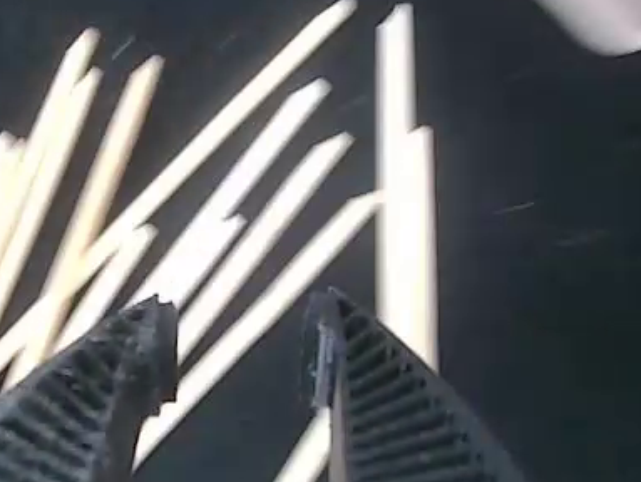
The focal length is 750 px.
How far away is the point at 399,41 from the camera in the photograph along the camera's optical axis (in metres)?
0.235

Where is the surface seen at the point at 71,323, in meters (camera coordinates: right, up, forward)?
(-0.077, -0.026, 0.227)

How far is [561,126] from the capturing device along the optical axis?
0.241 meters

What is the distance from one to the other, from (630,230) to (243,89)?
0.127 m

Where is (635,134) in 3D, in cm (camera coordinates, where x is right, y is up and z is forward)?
(9.7, 3.3, 24.4)

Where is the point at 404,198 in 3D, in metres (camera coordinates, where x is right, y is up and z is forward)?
(0.026, 0.013, 0.237)

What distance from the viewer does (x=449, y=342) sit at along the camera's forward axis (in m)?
0.239

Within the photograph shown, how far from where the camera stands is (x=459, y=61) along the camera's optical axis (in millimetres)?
237

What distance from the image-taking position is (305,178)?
0.768ft

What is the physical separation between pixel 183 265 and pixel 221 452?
0.059m

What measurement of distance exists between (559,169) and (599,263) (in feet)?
0.104

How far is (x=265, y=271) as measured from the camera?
234 mm

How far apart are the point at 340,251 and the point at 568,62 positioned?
91 mm

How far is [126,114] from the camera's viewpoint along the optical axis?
0.740ft

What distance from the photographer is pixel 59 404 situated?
0.104 metres

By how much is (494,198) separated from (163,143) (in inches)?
4.09

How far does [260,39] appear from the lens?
230mm

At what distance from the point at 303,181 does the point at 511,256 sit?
6.8cm
